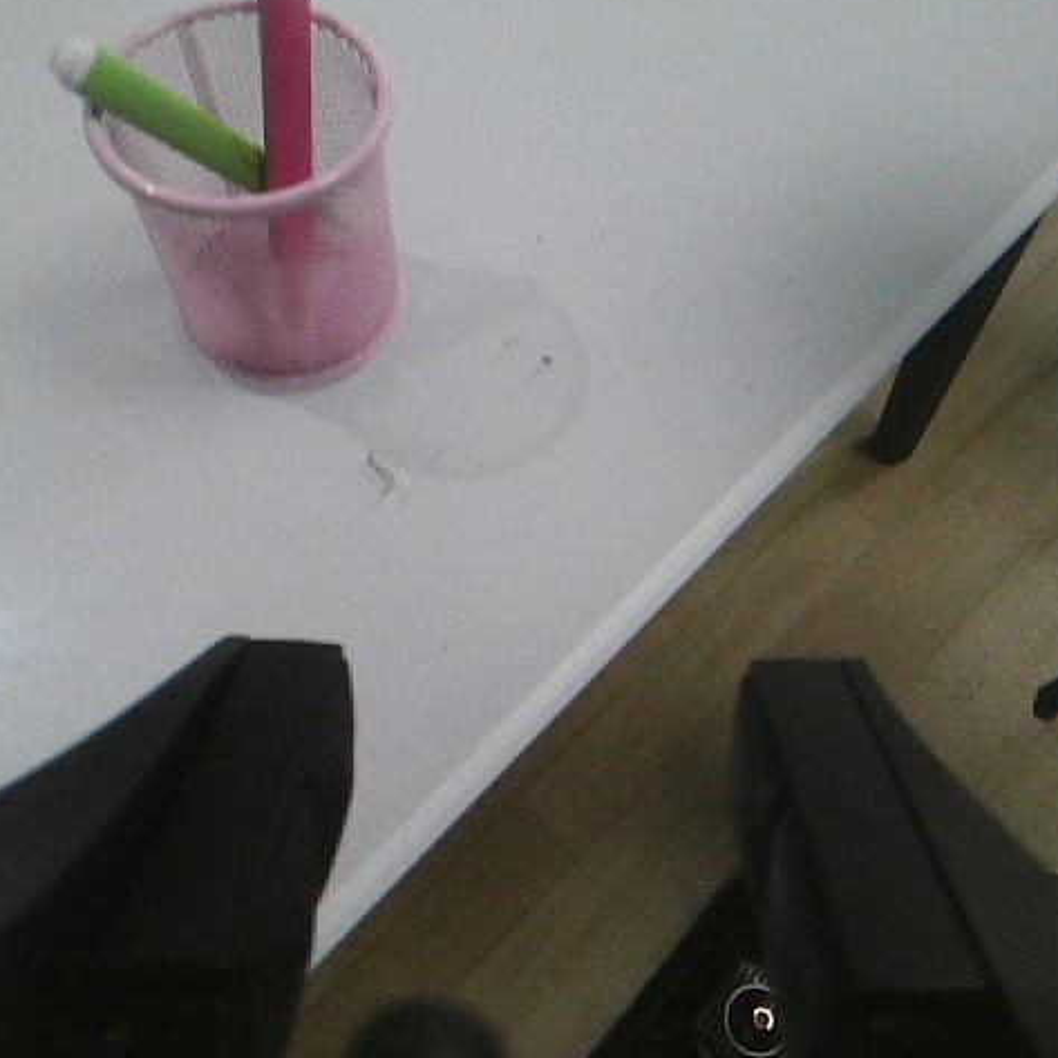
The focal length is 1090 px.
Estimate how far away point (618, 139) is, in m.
0.46
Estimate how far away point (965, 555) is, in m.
1.23
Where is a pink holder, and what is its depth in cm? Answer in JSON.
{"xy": [282, 276], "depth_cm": 34.3}
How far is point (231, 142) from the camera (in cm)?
34.9
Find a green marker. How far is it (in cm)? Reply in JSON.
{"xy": [99, 74], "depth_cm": 31.0}
